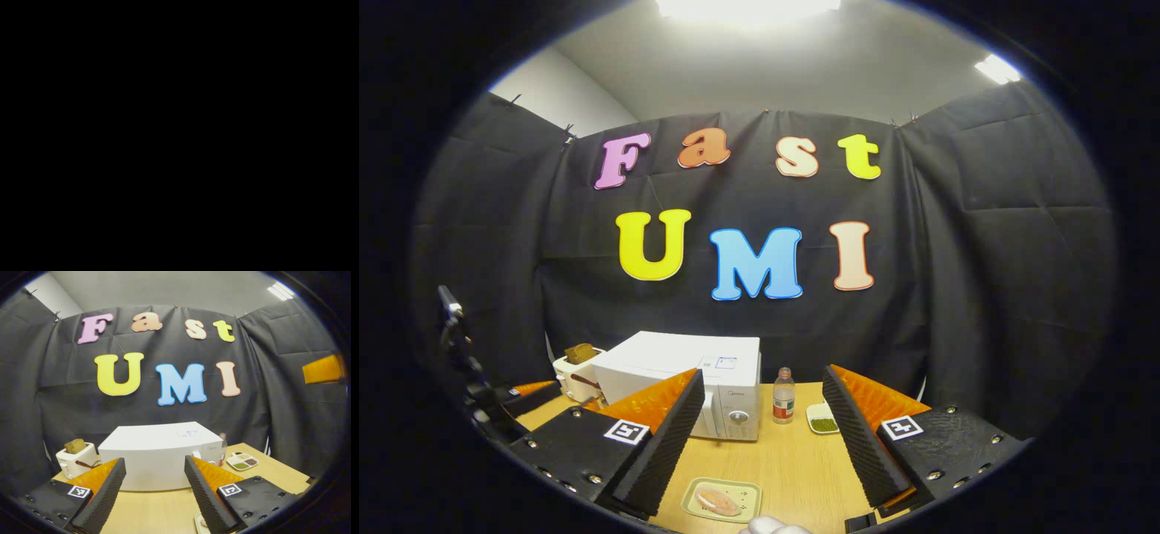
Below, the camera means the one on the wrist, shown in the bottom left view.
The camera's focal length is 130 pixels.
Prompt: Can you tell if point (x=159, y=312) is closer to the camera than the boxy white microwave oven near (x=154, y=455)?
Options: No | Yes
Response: No

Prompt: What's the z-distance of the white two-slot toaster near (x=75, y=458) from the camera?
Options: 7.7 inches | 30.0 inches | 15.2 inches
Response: 15.2 inches

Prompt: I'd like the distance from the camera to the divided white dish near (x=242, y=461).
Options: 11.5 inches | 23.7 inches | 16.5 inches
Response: 23.7 inches

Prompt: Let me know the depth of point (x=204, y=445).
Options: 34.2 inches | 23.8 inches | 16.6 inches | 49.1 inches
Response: 16.6 inches

